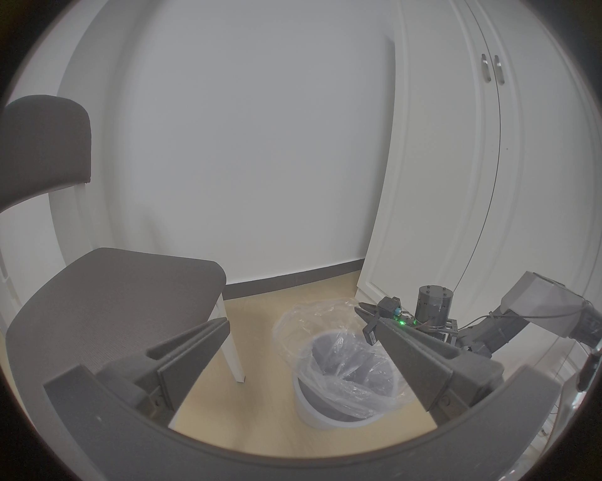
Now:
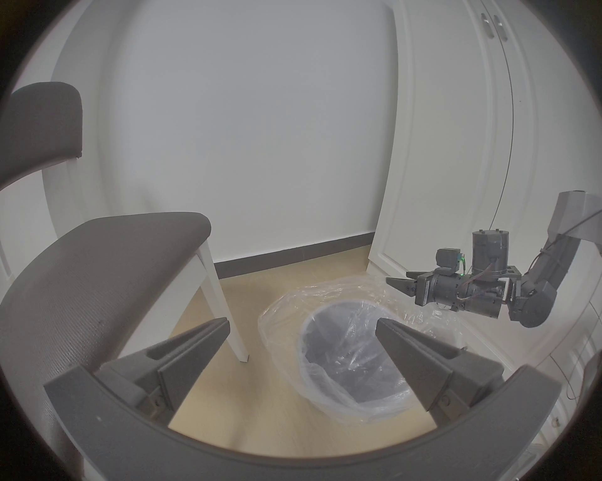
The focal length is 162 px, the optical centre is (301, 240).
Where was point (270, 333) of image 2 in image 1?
[264, 355]
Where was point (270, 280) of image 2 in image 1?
[264, 304]
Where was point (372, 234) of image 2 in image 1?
[361, 261]
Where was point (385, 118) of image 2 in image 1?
[377, 153]
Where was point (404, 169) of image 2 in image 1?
[392, 208]
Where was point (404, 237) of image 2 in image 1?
[390, 269]
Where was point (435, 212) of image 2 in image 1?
[418, 249]
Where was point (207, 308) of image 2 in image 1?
hidden
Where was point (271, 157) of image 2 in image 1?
[270, 192]
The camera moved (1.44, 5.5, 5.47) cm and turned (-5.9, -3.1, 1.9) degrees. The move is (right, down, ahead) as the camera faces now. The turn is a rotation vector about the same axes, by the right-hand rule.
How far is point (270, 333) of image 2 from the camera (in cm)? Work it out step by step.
In image 1: (264, 355)
Lens distortion: too large to triangulate
Depth by eye ≈ 49.0 cm
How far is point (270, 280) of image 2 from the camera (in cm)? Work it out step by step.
In image 1: (264, 304)
Lens distortion: small
Corrected for the turn = (264, 304) rotated by (5.9, 3.1, -1.9) degrees = (276, 286)
Disparity in x = 276 - 270 = 6 px, too small to triangulate
Depth by eye ≈ 72.2 cm
